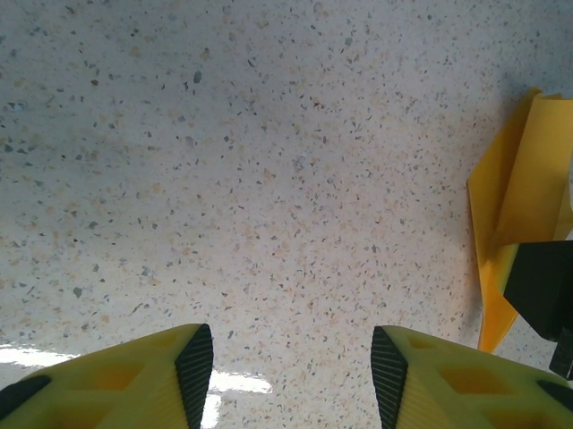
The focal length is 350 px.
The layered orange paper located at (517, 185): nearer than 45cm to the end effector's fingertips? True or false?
True.
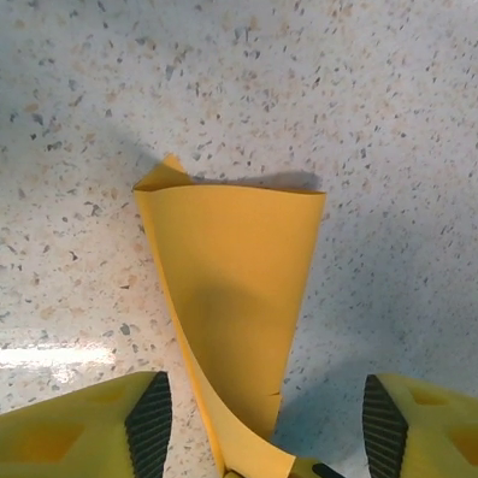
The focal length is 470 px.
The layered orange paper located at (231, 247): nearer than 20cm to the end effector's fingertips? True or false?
True.
